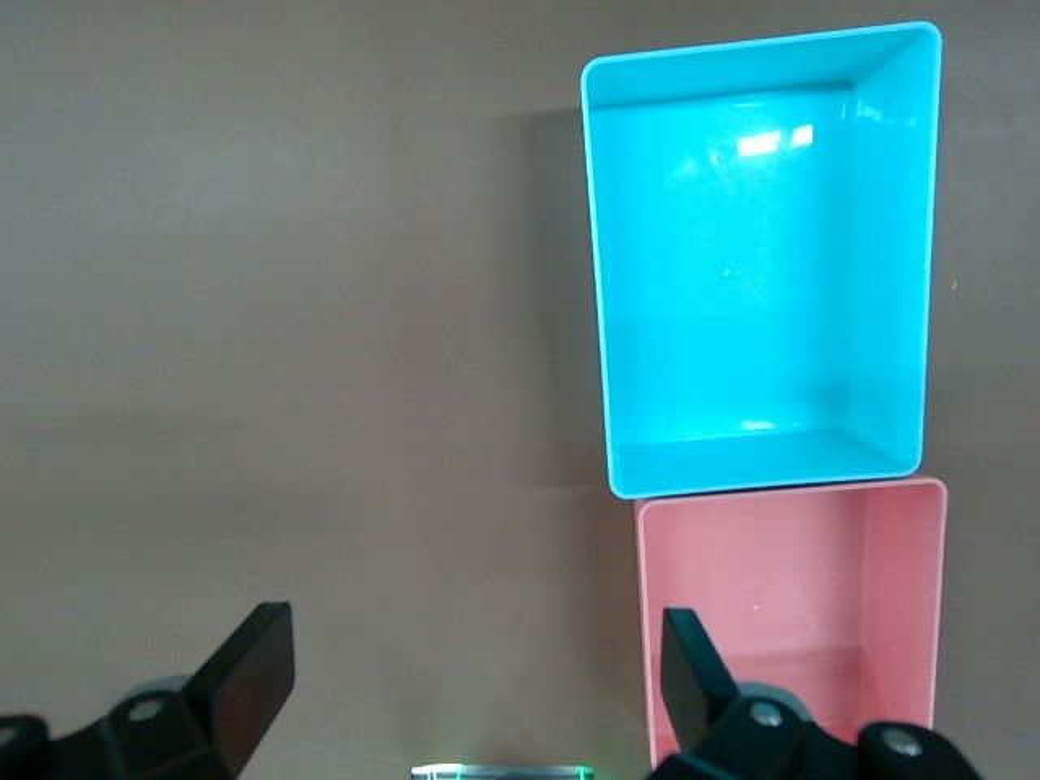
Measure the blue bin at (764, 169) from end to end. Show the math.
Real span ≈ 31.8 cm
Endpoints: (759, 41), (791, 483)
Apparent span = √((791 - 759)² + (483 - 41)²) = 443 px
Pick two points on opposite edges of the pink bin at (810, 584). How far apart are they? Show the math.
Real span ≈ 25.4 cm
Endpoints: (643, 633), (938, 608)
Apparent span = √((938 - 643)² + (633 - 608)²) = 296 px
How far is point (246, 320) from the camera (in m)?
0.569
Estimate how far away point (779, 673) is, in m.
0.626
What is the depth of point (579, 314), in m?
0.559
